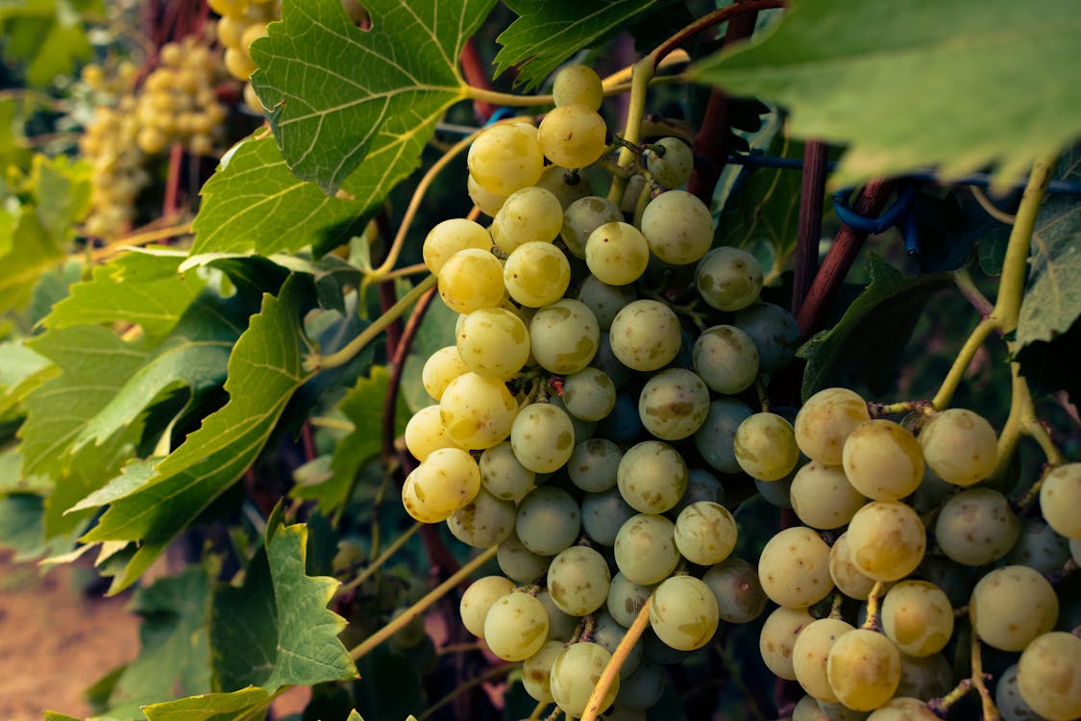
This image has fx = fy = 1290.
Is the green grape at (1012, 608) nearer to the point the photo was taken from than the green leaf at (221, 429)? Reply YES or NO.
YES

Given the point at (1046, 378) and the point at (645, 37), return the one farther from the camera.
the point at (645, 37)

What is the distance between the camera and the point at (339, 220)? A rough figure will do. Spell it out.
fourteen inches

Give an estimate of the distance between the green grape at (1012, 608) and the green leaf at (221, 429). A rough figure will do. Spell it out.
eight inches

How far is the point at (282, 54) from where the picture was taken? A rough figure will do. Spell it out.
twelve inches

